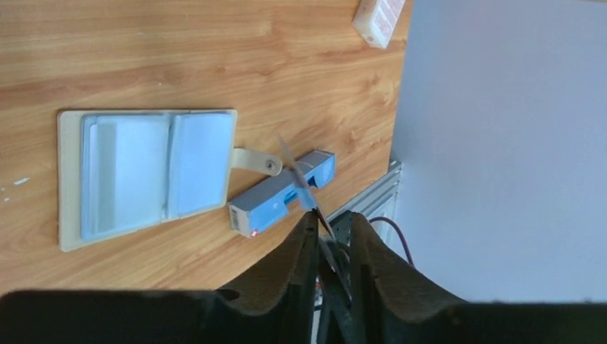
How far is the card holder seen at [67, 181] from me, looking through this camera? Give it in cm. ~28.4 cm
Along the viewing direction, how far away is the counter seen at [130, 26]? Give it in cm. ~28.6 cm
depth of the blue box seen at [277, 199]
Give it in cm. ~44.2 cm
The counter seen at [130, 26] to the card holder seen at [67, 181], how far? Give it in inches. ~4.7 in
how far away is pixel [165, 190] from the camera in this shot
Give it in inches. ~13.7 in
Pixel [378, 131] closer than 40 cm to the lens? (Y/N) N
